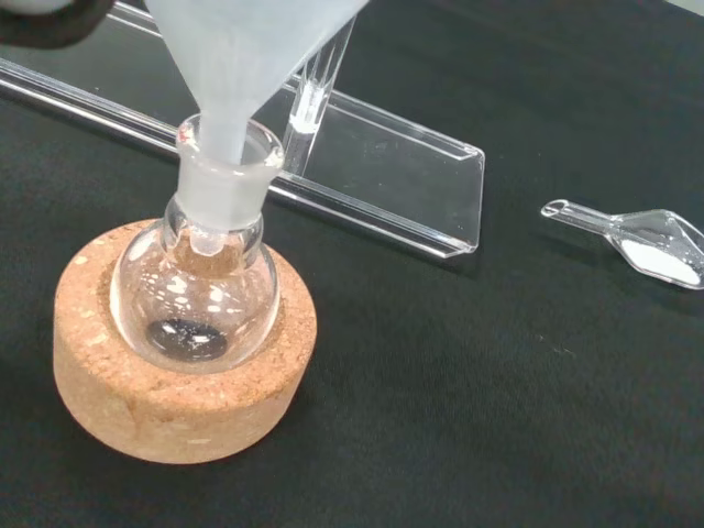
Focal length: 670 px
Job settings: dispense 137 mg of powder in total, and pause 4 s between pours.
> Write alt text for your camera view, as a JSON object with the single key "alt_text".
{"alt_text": "A funnel sits in the neck of a round glass flask on a cork ring, with a clear stand behind it and a glass scoop of white powder to the right on a black surface."}
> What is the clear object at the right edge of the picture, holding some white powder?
A glass weighing scoop
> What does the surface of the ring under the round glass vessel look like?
Speckled, grainy cork
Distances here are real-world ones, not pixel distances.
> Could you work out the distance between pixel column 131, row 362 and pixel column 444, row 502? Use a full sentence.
Between pixel column 131, row 362 and pixel column 444, row 502, the distance is 11.0cm.
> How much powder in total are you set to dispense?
137 mg
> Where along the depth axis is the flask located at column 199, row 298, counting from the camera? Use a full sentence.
From the look of it, the flask located at column 199, row 298 is 18.9cm from the camera.
